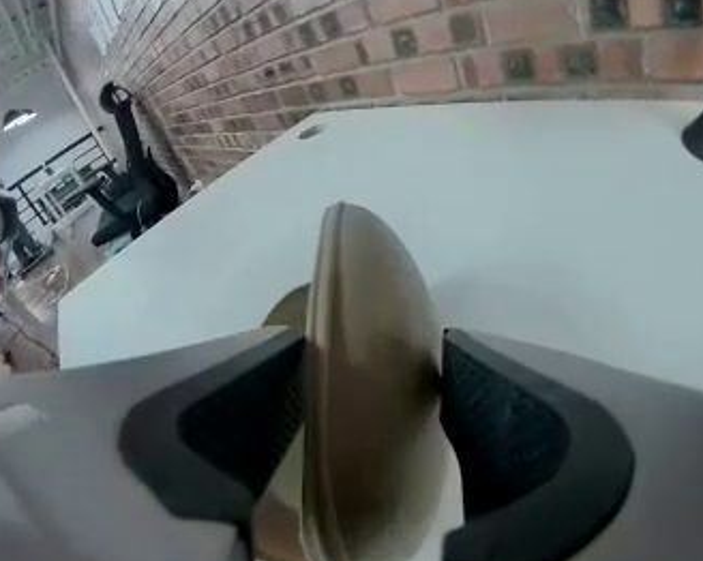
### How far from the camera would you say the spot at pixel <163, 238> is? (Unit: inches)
I'd say 18 inches.

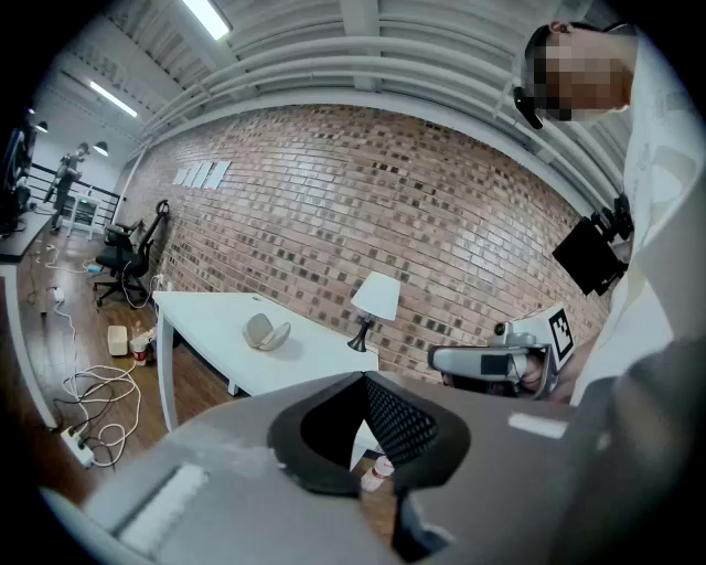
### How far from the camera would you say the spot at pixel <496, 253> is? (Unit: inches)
I'd say 31 inches.

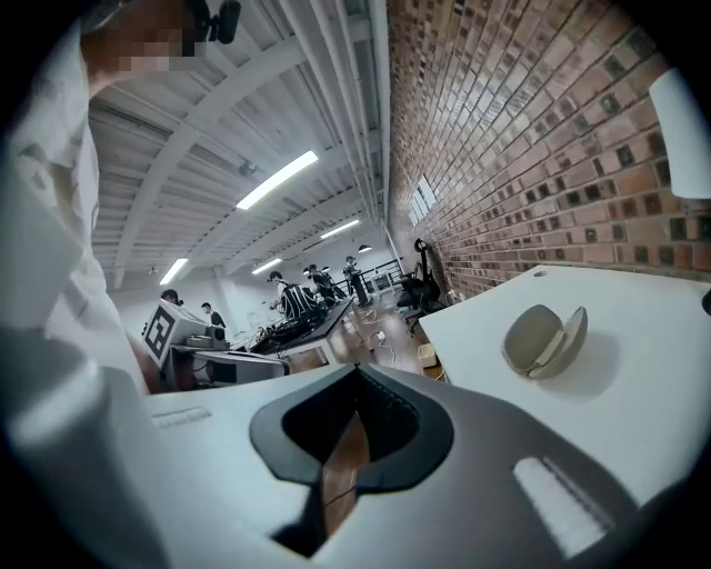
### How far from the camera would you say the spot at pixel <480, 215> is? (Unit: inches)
I'd say 33 inches.

